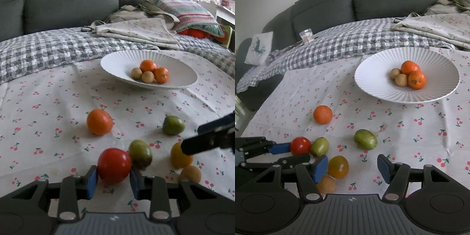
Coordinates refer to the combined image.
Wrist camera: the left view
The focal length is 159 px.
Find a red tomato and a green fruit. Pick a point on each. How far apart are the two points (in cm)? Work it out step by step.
Red tomato: at (114, 168), depth ≈ 13.4 cm
Green fruit: at (140, 153), depth ≈ 17.5 cm
Offset in the image plane ≈ 3.0 cm
Depth offset = 17.5 − 13.4 = 4.1 cm
Straight-line distance = √(offset in the image plane² + depth offset²) = √(3.0² + 4.1²) = 5.1 cm
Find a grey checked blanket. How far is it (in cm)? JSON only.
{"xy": [31, 55], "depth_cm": 36.1}
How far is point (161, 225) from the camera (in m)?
0.054
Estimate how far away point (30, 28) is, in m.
0.660
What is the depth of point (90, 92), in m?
0.292
